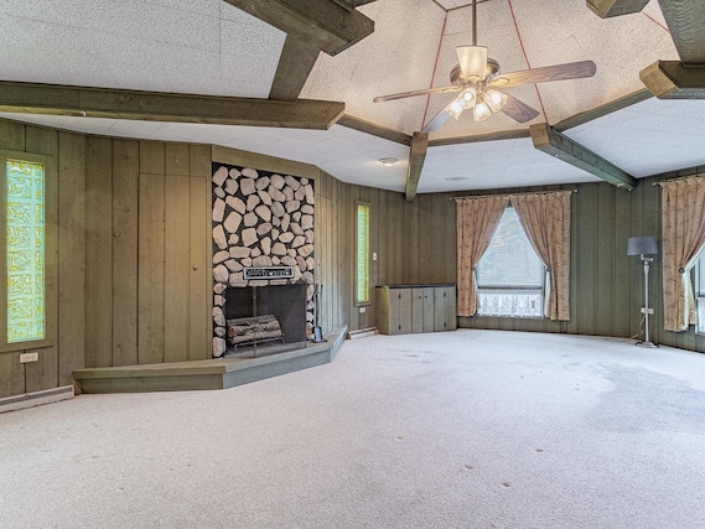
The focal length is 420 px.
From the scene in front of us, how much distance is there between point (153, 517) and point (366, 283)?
5012 mm

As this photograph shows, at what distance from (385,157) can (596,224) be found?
3.71 meters

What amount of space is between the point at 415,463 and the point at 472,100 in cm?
224

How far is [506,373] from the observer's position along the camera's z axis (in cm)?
444

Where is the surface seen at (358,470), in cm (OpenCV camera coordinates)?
(3, 116, 240)

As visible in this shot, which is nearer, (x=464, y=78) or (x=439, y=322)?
(x=464, y=78)

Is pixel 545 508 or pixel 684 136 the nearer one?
pixel 545 508

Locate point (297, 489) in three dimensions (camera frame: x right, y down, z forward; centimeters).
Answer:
(-28, 117, 219)

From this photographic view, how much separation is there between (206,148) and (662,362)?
549 centimetres

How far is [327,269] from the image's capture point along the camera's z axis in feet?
18.7

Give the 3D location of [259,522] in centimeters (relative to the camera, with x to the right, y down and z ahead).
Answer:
(-42, 117, 192)

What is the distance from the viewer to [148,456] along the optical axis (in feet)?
8.33

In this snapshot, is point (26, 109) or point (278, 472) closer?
point (278, 472)

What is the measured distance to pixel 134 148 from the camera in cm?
392

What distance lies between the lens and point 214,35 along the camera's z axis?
7.57 ft

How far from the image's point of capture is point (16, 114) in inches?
125

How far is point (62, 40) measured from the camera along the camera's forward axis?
7.51 ft

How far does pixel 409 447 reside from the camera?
2683 mm

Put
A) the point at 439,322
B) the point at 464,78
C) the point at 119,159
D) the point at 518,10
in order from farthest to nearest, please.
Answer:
the point at 439,322 → the point at 119,159 → the point at 518,10 → the point at 464,78

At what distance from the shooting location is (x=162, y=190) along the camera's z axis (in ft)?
13.2

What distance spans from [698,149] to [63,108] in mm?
5859

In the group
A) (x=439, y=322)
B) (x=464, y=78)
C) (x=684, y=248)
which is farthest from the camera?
(x=439, y=322)

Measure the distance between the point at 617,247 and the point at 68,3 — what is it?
690 cm
